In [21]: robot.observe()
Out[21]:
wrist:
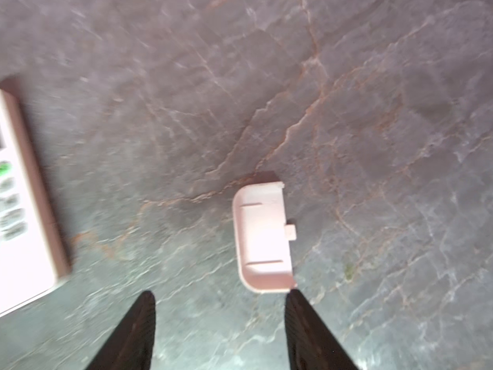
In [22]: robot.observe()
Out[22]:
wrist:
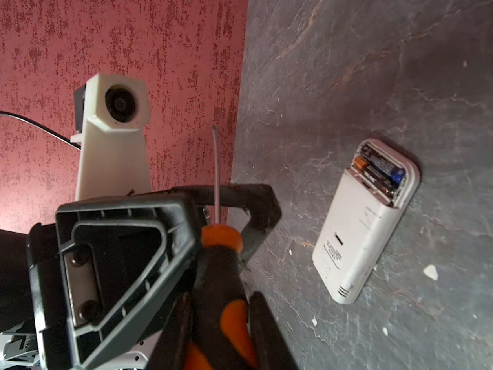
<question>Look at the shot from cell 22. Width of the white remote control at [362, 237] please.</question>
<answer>Roughly 5.3 cm.</answer>
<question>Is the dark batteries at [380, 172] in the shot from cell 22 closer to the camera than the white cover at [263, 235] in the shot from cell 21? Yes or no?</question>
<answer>No.</answer>
